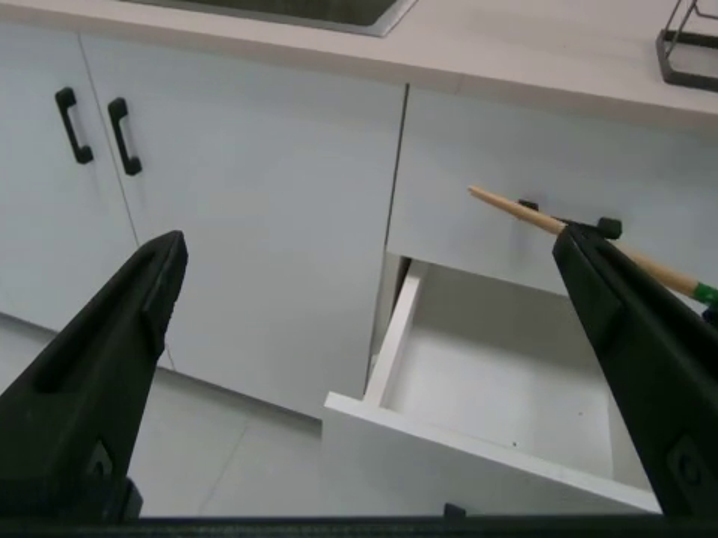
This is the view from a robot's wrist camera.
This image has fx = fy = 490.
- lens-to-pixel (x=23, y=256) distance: 84.0 cm
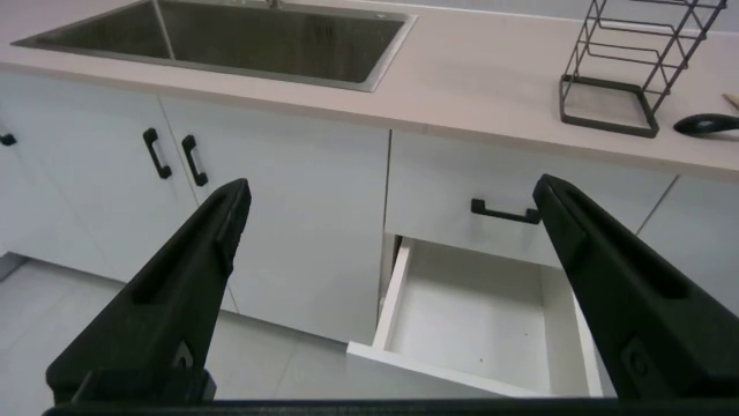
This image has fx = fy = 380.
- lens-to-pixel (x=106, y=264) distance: 100.7 cm
